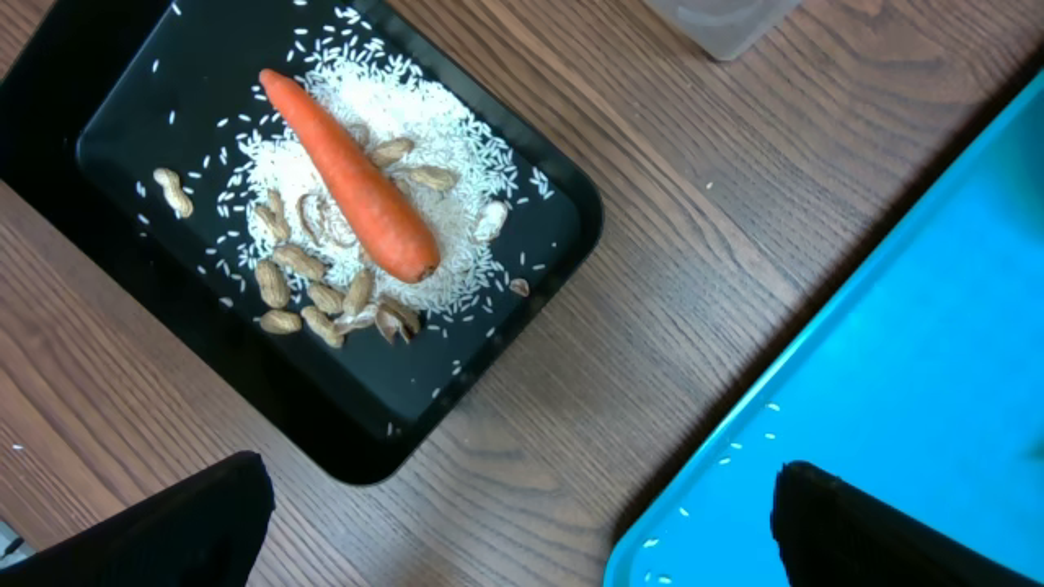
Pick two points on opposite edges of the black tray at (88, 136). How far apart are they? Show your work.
Actual span ~ 18.8 cm
Edges: (156, 314), (412, 30)
Apparent span = sqrt((412 - 156)**2 + (314 - 30)**2) = 382 px
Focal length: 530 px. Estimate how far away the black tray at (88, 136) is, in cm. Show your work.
Distance from the camera = focal length * actual span / apparent span = 530 * 18.8 / 382 = 26.1 cm
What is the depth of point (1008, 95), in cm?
24.3
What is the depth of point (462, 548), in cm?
29.2
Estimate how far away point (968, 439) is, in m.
0.255
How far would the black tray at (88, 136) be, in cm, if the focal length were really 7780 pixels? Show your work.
Distance from the camera = focal length * actual span / apparent span = 7780 * 18.8 / 382 = 382.9 cm
